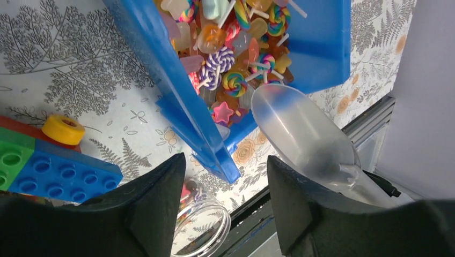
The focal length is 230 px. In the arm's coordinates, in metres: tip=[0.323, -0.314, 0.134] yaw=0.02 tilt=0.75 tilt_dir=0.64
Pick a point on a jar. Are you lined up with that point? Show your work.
Jar: pixel (203, 224)
Going straight down, the gripper lands at: (218, 154)
Error right in the image ~ 0.049 m, after correcting for the viewing angle (in raw pixels, the point is left of the landing spot)
Error up in the image ~ -0.209 m
Image right, in the arm's axes = (cos(yaw), sin(yaw)) = (cos(0.02), sin(0.02)) = (1.000, 0.020)
Image up, in the arm's axes = (-sin(yaw), cos(yaw)) = (-0.020, 1.000)
Move = error right * image right + error up * image up = 0.049 * (1.000, 0.020) + (-0.209) * (-0.020, 1.000) = (0.053, -0.208) m
New position = tip + move = (0.323, -0.314) + (0.053, -0.208) = (0.376, -0.522) m
Length of the move = sqrt(0.053**2 + (-0.208)**2) = 0.215 m
Lined up (within 0.02 m)? 0.215 >= 0.02, so no
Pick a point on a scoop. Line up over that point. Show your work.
Scoop: pixel (315, 148)
Going straight down, the gripper lands at: (218, 154)
Error right in the image ~ 0.094 m
Error up in the image ~ -0.022 m, after correcting for the viewing angle (in raw pixels, the point is above the landing spot)
Image right, in the arm's axes = (cos(yaw), sin(yaw)) = (cos(0.02), sin(0.02)) = (1.000, 0.020)
Image up, in the arm's axes = (-sin(yaw), cos(yaw)) = (-0.020, 1.000)
Move = error right * image right + error up * image up = 0.094 * (1.000, 0.020) + (-0.022) * (-0.020, 1.000) = (0.094, -0.020) m
New position = tip + move = (0.323, -0.314) + (0.094, -0.020) = (0.417, -0.334) m
Length of the move = sqrt(0.094**2 + (-0.020)**2) = 0.096 m
Lined up already (within 0.02 m)? 0.096 >= 0.02, so no
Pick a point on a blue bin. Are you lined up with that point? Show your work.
Blue bin: pixel (320, 33)
Going straight down, the gripper lands at: (218, 154)
Error right in the image ~ 0.119 m
Error up in the image ~ 0.070 m
Image right, in the arm's axes = (cos(yaw), sin(yaw)) = (cos(0.02), sin(0.02)) = (1.000, 0.020)
Image up, in the arm's axes = (-sin(yaw), cos(yaw)) = (-0.020, 1.000)
Move = error right * image right + error up * image up = 0.119 * (1.000, 0.020) + 0.070 * (-0.020, 1.000) = (0.118, 0.072) m
New position = tip + move = (0.323, -0.314) + (0.118, 0.072) = (0.441, -0.242) m
Length of the move = sqrt(0.118**2 + 0.072**2) = 0.138 m
Lined up (within 0.02 m)? 0.138 >= 0.02, so no
